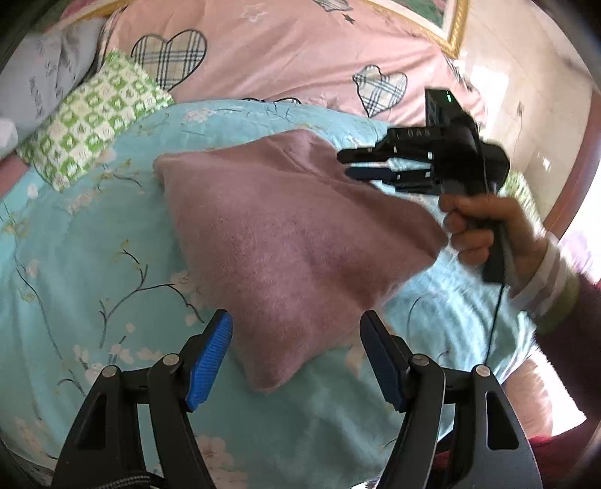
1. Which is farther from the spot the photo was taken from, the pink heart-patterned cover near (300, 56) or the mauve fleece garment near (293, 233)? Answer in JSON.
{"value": "pink heart-patterned cover"}
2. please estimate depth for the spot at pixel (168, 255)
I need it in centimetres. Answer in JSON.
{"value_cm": 19.3}
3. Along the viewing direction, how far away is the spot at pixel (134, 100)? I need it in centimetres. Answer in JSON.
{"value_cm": 31.4}
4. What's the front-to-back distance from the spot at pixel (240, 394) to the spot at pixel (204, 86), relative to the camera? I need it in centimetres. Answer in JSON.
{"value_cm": 29.9}
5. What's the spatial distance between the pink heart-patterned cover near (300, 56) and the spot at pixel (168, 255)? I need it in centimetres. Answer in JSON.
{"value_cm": 50.9}
